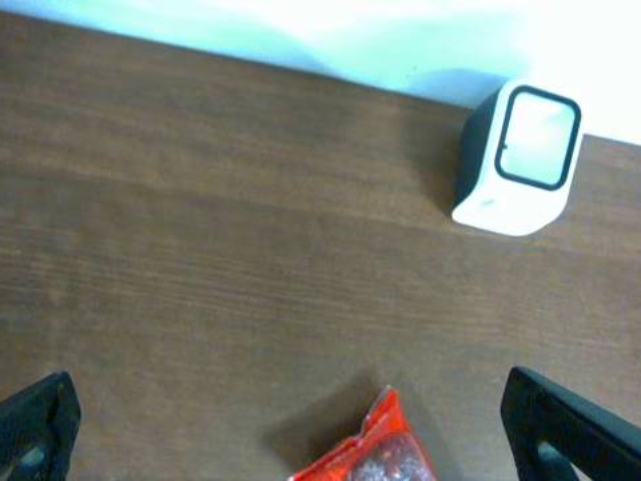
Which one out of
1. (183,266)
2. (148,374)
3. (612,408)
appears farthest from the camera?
(612,408)

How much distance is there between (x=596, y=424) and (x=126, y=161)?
39.2 centimetres

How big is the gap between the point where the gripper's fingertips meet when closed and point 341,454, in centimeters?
26.9

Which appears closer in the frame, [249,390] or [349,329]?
[249,390]

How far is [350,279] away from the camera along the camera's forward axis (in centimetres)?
40.4

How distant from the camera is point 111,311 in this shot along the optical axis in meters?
0.344

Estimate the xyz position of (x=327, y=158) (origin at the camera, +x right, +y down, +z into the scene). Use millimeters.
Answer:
(6, -81, 432)

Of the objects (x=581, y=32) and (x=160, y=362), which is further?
(x=581, y=32)

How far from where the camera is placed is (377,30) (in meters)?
0.397

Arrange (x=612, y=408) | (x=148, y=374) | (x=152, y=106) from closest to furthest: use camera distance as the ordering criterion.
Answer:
(x=148, y=374), (x=152, y=106), (x=612, y=408)

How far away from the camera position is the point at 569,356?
44.0 centimetres

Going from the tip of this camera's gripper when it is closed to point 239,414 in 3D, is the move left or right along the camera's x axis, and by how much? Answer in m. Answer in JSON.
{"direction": "left", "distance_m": 0.059}

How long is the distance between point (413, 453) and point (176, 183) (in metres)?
0.302

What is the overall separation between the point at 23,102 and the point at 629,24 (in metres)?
0.528

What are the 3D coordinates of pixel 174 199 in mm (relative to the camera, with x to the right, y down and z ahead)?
(-132, -37, 383)

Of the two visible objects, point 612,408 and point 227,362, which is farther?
point 612,408

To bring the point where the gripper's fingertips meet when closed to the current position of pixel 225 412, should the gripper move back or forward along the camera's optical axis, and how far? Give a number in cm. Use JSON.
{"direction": "forward", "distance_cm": 25.1}

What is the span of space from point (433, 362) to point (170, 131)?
32.4cm

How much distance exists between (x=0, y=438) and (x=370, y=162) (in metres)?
0.405

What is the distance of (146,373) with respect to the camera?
0.338m

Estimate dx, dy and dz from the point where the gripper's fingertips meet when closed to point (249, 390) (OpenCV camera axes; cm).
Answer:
(-5.3, 9.0, 26.0)

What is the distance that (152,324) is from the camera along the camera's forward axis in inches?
13.77

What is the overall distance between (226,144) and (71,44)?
176 millimetres

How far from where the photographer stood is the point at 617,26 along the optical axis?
1.237 ft

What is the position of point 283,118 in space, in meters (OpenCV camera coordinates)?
(-0.037, -0.122, 0.432)

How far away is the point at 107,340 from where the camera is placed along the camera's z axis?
0.338 m

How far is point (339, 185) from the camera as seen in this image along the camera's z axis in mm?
428
